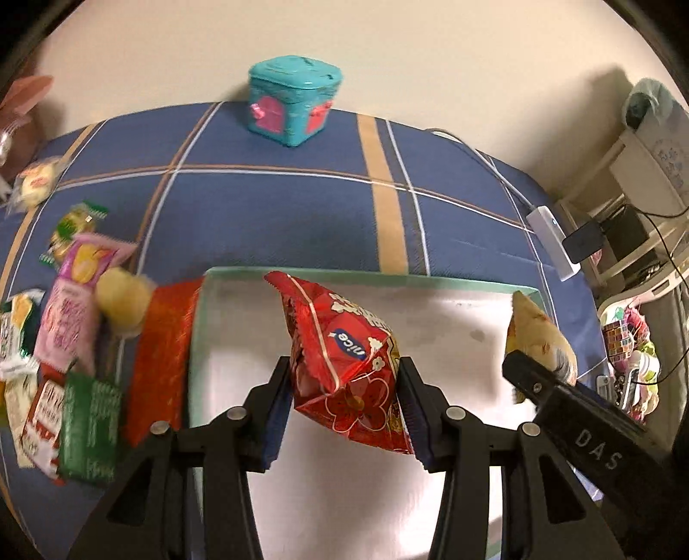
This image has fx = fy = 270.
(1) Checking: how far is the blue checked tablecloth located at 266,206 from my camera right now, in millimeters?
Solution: 203 mm
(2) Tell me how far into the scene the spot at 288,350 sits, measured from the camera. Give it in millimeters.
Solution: 162 mm
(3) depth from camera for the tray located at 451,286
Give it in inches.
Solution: 7.7 in
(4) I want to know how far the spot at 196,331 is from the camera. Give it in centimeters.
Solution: 12.5 cm
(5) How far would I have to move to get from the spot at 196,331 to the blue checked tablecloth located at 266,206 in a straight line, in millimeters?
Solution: 122 mm
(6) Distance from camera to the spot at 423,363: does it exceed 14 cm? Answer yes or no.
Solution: yes
